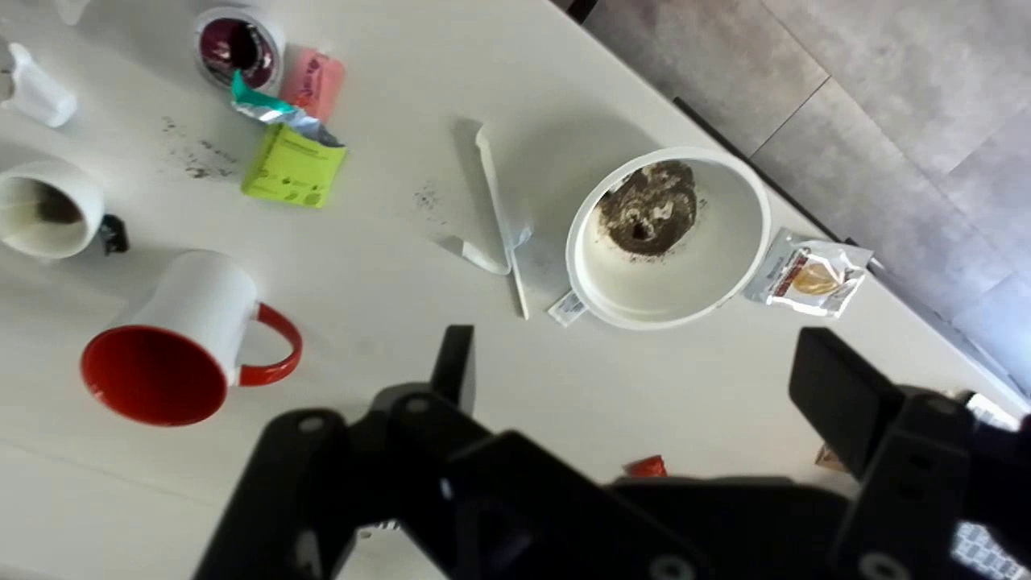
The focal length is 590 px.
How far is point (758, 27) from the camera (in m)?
1.24
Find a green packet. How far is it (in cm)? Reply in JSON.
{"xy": [294, 167], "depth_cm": 40.5}
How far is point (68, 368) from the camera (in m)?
0.52
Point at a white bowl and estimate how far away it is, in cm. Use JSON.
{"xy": [673, 299], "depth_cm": 48.9}
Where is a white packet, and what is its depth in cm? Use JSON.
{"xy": [493, 181], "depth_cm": 44.7}
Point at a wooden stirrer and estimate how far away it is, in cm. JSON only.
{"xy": [519, 287], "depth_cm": 50.6}
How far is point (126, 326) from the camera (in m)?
0.37
